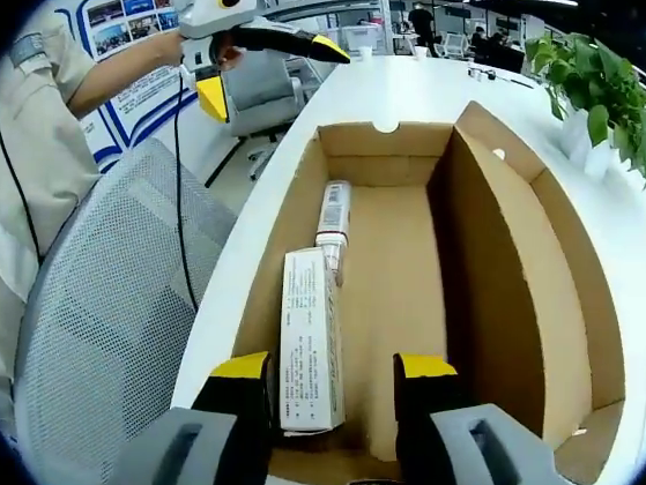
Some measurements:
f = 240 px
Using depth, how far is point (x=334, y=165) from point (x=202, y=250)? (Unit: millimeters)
Approx. 198mm.
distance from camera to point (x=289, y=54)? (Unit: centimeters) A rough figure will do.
Approx. 22cm.
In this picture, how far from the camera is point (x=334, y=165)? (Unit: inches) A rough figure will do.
Approx. 11in.
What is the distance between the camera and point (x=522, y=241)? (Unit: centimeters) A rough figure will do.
Approx. 12cm.
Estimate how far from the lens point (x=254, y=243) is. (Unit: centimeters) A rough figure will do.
Approx. 27cm.
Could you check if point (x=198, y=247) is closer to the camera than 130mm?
No.
